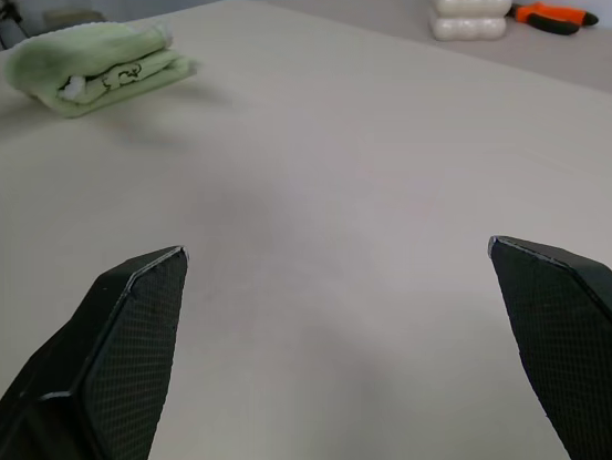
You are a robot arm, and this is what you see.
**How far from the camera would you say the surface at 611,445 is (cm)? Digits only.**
6.4

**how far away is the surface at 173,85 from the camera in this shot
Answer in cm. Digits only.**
45.6

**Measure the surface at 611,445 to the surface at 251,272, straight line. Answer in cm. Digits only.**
18.7

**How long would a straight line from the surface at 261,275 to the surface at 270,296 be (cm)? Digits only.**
1.6

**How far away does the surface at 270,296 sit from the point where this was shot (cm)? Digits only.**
22.1

